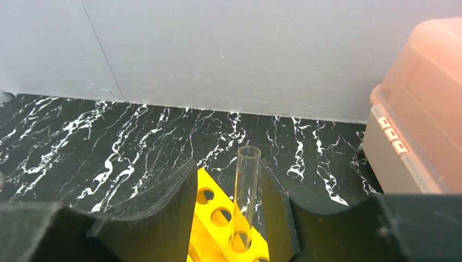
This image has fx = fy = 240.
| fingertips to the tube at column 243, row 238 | 107 mm. |
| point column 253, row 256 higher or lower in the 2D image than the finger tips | Lower. |
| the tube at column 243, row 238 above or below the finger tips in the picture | Below. |
